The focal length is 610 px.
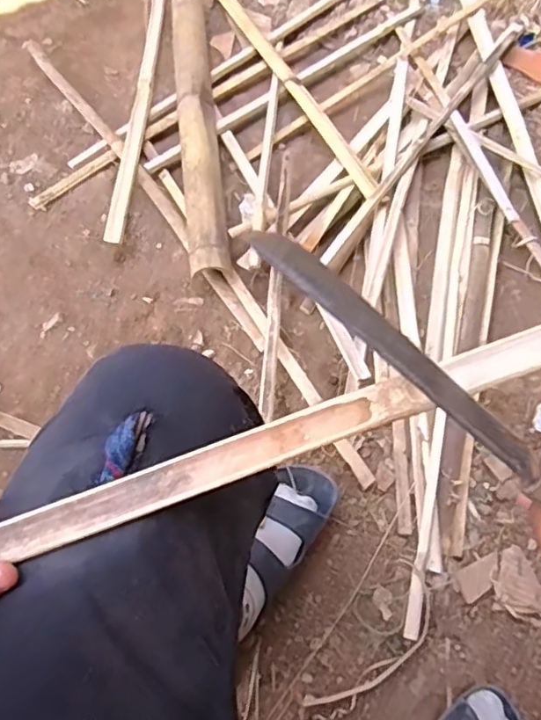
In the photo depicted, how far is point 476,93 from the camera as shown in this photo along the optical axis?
1.186 metres

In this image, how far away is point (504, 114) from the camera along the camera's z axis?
45.72 inches

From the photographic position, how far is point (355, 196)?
3.435 ft

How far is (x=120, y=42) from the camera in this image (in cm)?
138.5

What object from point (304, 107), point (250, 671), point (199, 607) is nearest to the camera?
point (199, 607)

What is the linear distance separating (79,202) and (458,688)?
0.961m

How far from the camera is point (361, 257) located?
1.034m

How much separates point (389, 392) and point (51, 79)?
4.027 ft

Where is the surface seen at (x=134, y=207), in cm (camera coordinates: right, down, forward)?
(-24.0, -26.9, 108.3)

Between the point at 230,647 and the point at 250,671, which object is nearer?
the point at 230,647

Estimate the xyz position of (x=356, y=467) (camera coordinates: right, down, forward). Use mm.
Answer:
(119, 147, 836)

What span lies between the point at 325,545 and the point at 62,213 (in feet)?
2.395

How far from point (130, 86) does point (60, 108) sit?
0.152 metres

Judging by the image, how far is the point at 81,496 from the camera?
0.393 m

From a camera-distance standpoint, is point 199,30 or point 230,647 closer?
point 230,647

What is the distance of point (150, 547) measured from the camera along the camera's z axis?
38.9 cm

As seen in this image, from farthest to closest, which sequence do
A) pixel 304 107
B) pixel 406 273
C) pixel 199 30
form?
1. pixel 199 30
2. pixel 304 107
3. pixel 406 273

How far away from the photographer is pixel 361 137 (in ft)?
3.682

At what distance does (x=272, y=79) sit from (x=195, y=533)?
1065mm

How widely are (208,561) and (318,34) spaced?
1.273 metres

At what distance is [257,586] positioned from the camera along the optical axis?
0.710 meters

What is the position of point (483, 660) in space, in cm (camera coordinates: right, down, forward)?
(26.2, 36.9, 74.8)

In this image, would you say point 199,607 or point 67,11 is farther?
point 67,11
